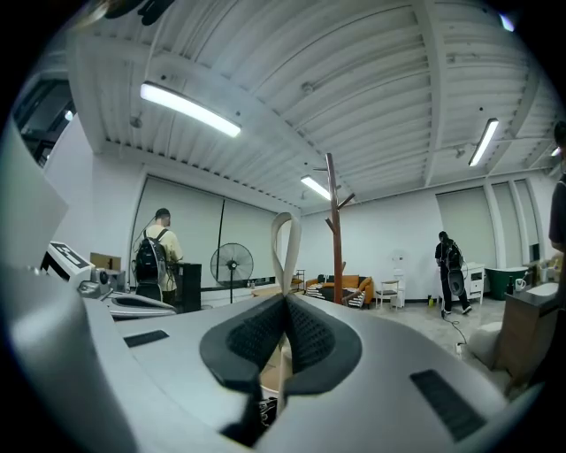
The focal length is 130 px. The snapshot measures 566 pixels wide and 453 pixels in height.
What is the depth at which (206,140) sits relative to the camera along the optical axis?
240.4cm

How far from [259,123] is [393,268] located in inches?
223.88

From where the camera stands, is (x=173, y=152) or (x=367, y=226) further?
(x=367, y=226)

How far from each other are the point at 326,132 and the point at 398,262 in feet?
15.08

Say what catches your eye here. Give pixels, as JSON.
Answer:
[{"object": "pale loop strap", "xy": [285, 252]}]

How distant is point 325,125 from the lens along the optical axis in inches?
85.15

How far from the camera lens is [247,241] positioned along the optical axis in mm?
4854

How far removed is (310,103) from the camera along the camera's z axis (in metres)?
1.75

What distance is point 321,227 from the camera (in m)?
6.16

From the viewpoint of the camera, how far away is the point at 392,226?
159.54 inches

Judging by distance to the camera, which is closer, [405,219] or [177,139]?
[177,139]

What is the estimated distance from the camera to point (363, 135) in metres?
2.28

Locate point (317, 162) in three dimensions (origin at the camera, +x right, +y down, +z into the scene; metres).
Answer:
(0.812, -1.533, 3.038)

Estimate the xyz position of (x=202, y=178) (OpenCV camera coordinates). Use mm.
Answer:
(-2425, -1392, 3494)

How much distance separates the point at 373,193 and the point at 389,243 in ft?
6.43

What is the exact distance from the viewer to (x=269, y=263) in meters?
5.48

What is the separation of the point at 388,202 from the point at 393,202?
0.546ft

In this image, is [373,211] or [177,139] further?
[373,211]
